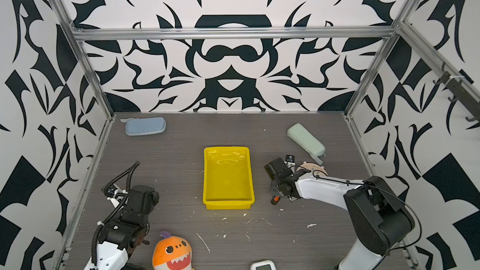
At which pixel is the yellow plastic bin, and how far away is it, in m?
(228, 183), 1.004 m
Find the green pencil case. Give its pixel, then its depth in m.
(312, 146), 1.085 m
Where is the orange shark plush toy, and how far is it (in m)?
(172, 257), 0.734 m
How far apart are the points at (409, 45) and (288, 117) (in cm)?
53.8
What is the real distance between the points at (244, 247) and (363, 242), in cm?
41.9
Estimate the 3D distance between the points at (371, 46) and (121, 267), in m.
1.146
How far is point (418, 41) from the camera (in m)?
0.827
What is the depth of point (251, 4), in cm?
89.2
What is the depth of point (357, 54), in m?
1.042
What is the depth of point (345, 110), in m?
1.275
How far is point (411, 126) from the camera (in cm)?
88.3
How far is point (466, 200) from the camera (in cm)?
68.8
